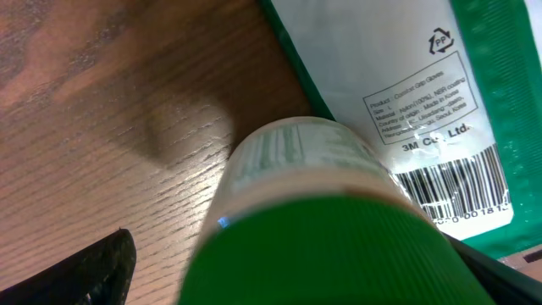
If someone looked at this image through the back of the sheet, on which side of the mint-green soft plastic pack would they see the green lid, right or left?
right
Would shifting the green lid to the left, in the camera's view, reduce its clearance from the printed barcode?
no
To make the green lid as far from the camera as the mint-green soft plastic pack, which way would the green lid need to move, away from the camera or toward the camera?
away from the camera
